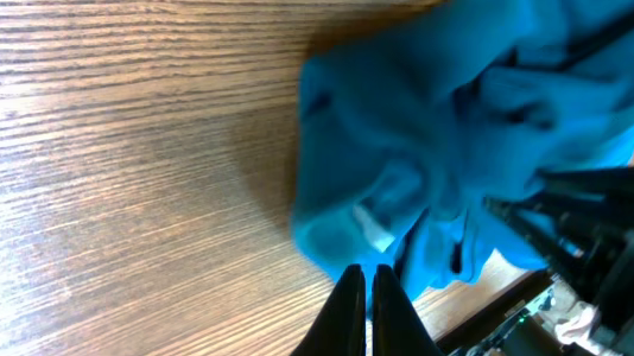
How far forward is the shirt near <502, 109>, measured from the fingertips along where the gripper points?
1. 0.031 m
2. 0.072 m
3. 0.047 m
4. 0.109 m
4. 0.109 m
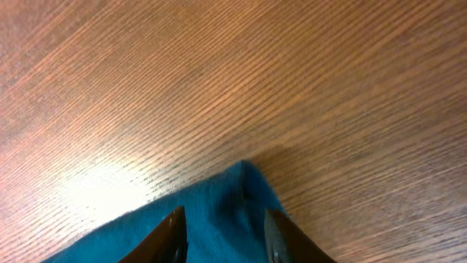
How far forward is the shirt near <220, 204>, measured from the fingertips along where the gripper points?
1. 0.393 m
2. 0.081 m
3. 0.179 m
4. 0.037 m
4. 0.037 m
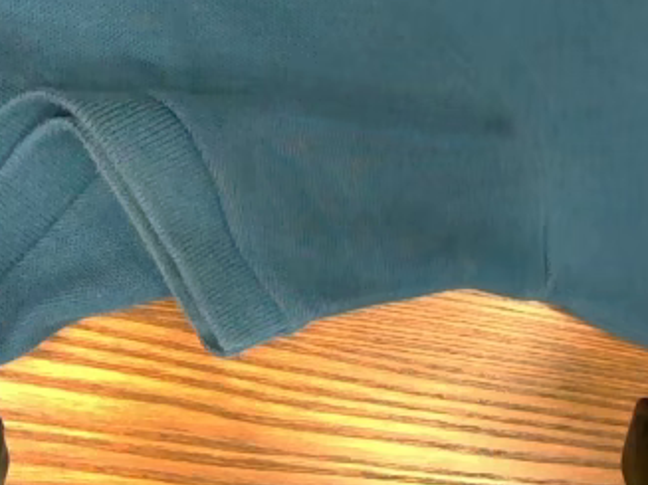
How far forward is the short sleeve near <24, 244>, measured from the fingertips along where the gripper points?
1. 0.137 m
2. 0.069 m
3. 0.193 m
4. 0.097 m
2. 0.069 m
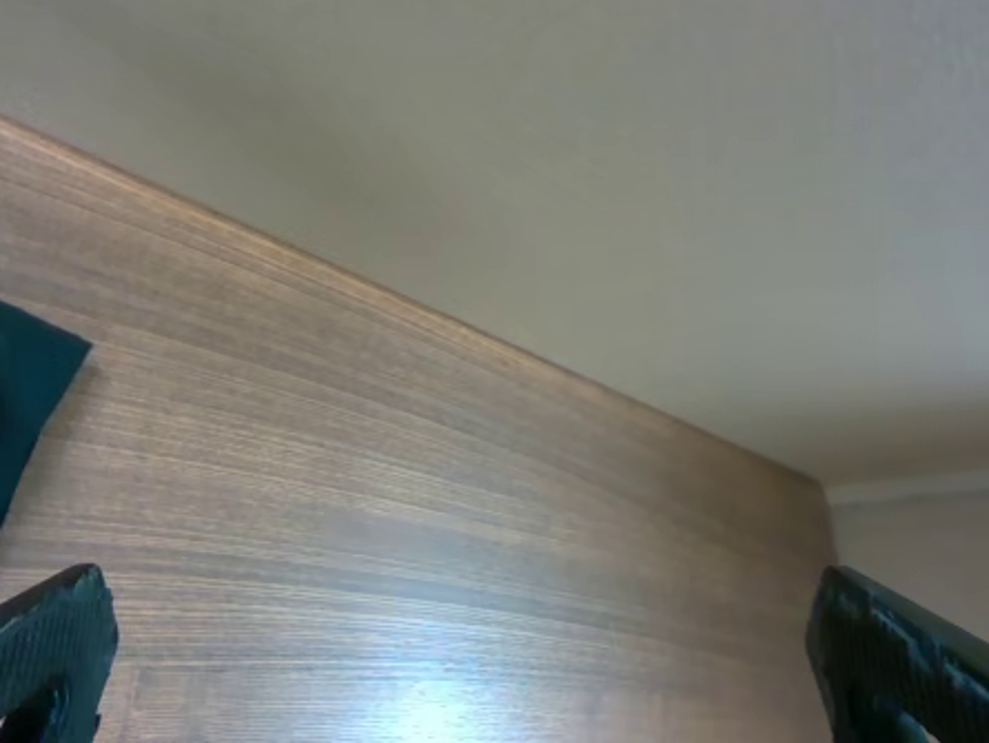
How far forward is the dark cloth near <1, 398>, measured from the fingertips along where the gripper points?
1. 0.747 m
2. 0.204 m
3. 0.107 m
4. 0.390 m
2. 0.204 m
